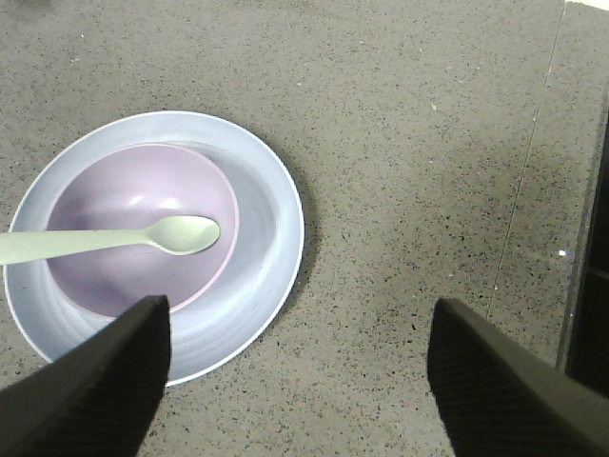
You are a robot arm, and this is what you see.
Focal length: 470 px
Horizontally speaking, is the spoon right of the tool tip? Nope.
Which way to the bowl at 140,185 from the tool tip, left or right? Left.
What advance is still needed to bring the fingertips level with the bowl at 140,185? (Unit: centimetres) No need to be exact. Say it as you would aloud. Twenty-six centimetres.
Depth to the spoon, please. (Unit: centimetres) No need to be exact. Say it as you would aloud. Thirty-six centimetres.
